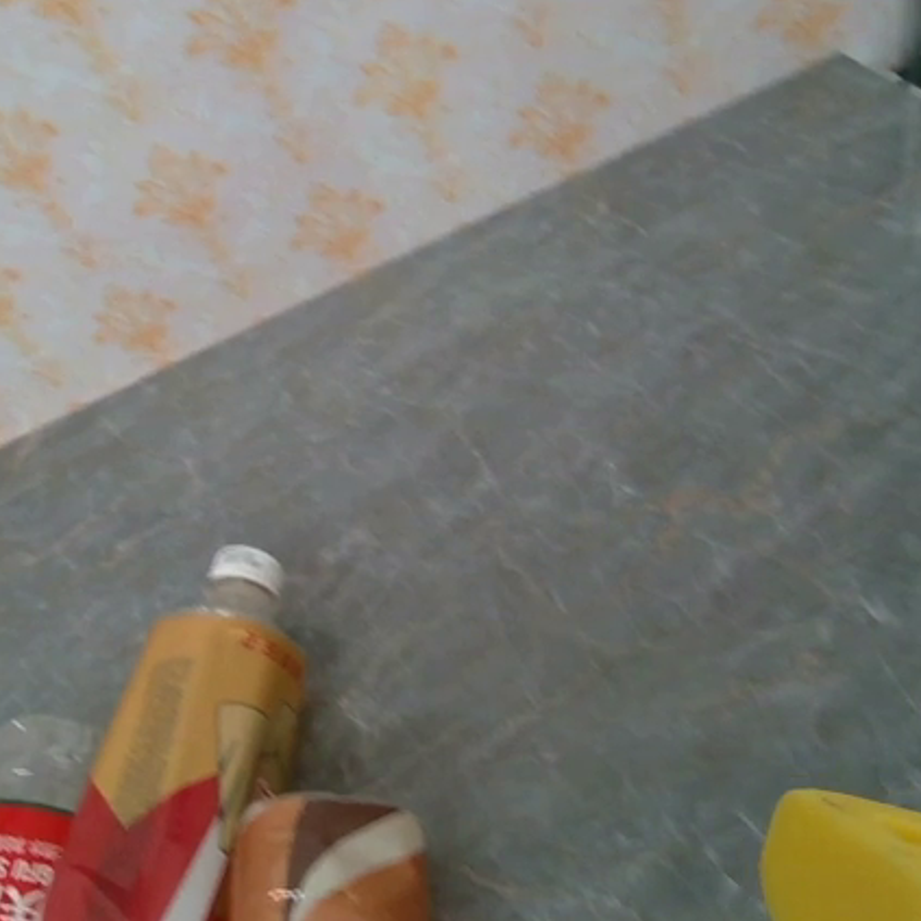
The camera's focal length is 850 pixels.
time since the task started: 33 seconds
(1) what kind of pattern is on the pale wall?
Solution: orange floral pattern
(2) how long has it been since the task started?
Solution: it's been 33 seconds since the task started.
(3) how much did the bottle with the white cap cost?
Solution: can't tell from the photo
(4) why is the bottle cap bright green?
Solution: it isn't, the cap is white
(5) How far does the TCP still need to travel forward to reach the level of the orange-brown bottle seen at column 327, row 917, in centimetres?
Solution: 9.1 cm
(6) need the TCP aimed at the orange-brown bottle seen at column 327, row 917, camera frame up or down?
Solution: down
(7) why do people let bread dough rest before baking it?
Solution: resting gives the yeast time to make gas, so the dough rises and the bread turns out lighter.
